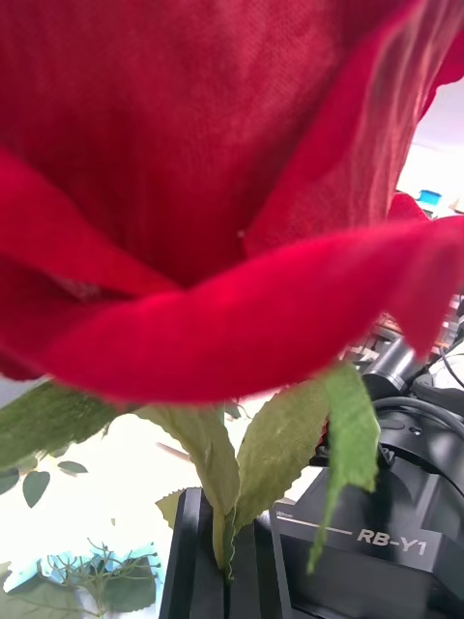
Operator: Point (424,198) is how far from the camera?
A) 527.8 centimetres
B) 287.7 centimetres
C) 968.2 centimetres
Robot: A
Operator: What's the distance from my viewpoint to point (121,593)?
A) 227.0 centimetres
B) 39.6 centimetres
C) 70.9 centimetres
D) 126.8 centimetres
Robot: B
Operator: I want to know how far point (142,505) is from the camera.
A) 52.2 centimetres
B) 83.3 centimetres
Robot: A
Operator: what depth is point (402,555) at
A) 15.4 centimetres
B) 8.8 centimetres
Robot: A
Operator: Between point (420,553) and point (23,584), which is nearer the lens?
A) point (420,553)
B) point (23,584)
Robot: A
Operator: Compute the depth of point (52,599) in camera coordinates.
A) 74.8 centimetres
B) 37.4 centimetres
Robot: B
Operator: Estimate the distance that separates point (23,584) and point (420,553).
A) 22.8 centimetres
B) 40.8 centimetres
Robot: B
